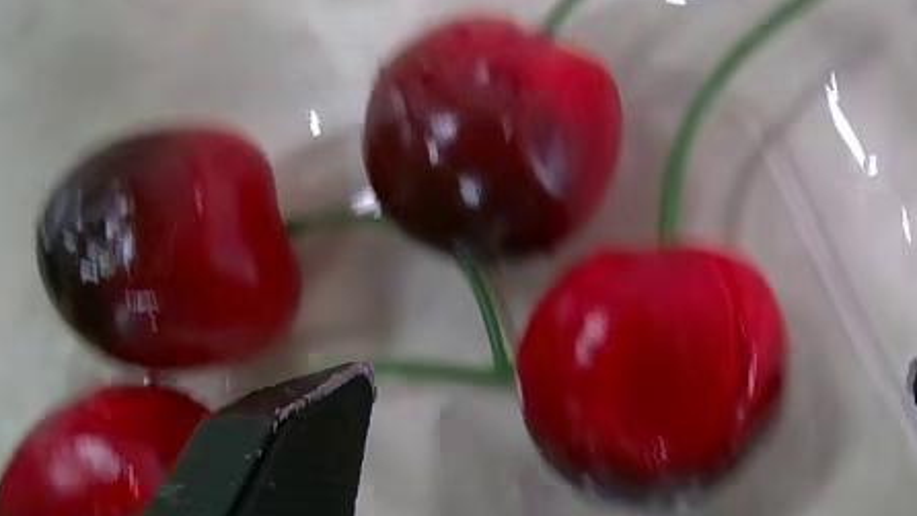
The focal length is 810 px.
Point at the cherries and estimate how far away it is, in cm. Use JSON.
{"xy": [492, 134], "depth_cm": 9.4}
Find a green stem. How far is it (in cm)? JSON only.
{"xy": [687, 134], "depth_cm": 10.9}
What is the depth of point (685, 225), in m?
0.109
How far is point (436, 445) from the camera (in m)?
0.112
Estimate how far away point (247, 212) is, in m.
0.104
